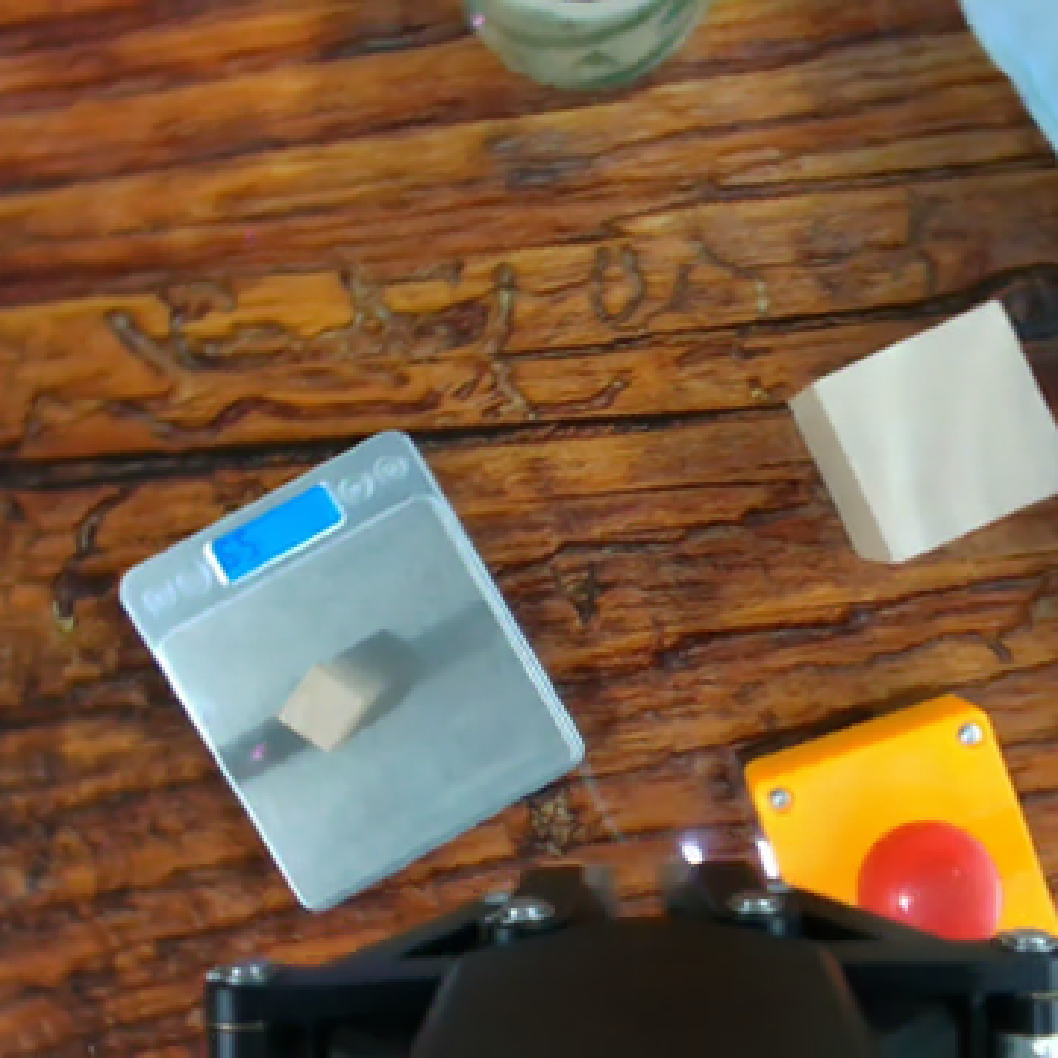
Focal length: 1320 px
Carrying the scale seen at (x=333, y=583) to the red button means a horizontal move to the right in the frame.
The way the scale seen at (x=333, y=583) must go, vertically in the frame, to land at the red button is down.
